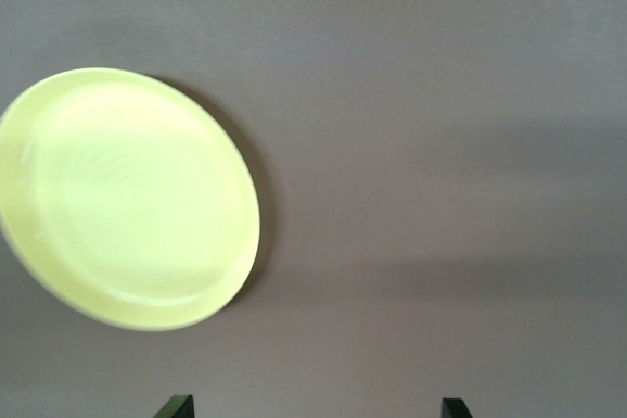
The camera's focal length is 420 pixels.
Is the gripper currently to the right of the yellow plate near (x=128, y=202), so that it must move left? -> Yes.
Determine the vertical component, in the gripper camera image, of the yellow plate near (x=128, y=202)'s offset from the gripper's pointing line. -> Up: 8.2 centimetres.
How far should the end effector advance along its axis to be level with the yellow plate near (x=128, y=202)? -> 15.0 centimetres.
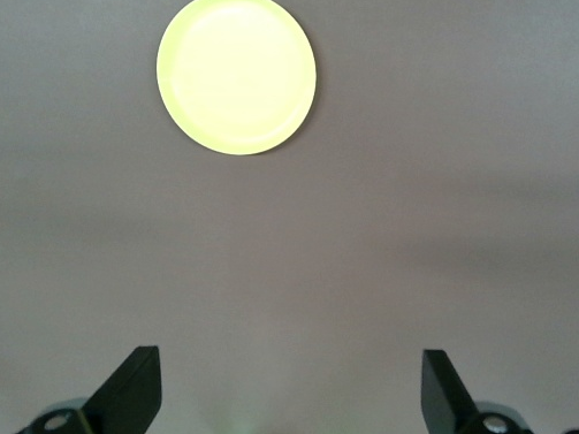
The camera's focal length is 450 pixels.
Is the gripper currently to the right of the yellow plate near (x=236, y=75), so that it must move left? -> Yes.
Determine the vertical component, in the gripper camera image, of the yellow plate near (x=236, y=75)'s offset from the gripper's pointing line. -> Up: 16.2 centimetres.
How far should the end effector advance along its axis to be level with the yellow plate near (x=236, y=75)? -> 38.6 centimetres.
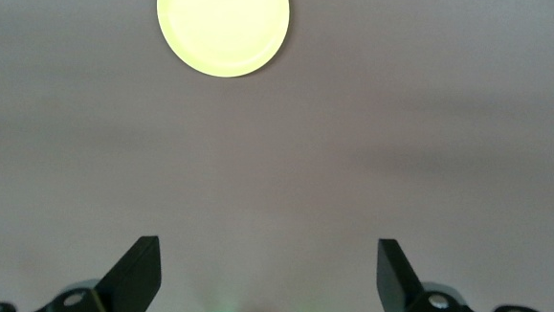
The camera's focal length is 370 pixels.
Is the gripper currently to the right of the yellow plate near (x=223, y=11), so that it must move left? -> Yes.
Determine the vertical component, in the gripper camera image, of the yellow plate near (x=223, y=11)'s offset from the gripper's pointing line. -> Up: 16.1 centimetres.
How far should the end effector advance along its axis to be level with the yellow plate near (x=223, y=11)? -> 38.6 centimetres.
